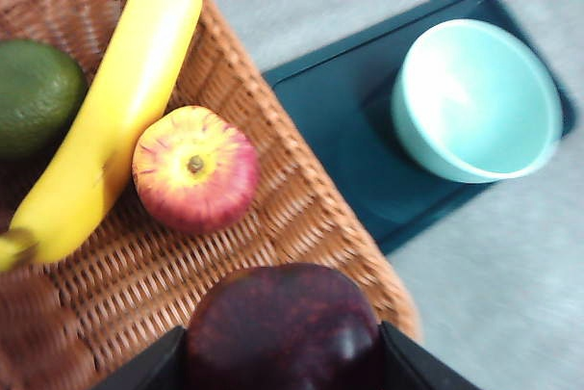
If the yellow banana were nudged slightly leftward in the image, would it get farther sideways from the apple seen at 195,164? Yes.
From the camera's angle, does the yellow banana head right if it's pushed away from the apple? No.
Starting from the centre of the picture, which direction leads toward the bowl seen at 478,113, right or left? Right.
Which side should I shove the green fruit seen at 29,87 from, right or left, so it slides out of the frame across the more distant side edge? Left.
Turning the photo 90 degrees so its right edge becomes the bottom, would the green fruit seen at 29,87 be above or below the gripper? Above.
